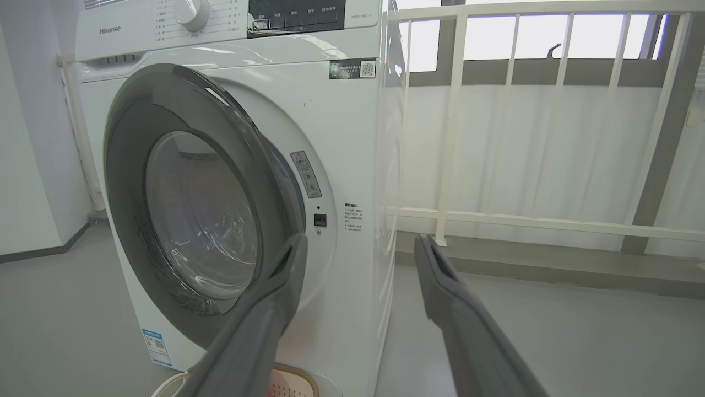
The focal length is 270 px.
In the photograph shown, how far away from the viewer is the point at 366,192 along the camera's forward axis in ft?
1.345

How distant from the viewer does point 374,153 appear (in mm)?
393

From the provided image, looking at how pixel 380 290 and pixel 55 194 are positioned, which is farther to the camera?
pixel 55 194

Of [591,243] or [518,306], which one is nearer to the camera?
[518,306]

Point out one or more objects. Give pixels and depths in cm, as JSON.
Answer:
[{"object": "washer", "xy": [352, 138], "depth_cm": 39.5}]

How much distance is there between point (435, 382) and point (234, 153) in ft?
2.311

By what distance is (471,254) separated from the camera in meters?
1.274

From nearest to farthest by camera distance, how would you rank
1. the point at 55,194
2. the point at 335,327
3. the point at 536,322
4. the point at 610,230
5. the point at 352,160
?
the point at 352,160 → the point at 335,327 → the point at 536,322 → the point at 610,230 → the point at 55,194

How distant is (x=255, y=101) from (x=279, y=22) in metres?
0.119

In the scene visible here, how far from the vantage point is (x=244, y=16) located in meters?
0.400

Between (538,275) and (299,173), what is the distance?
124.3 cm

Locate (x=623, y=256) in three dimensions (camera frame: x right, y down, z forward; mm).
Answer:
(1255, 275, 1181)

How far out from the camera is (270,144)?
45.0cm

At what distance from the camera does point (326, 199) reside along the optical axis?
0.448m

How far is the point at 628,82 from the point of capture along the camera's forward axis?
0.954 meters

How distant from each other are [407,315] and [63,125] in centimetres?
191.1

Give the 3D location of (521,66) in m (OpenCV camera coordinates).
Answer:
(0.684, -0.509, 1.049)

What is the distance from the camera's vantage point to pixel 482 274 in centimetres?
124.0
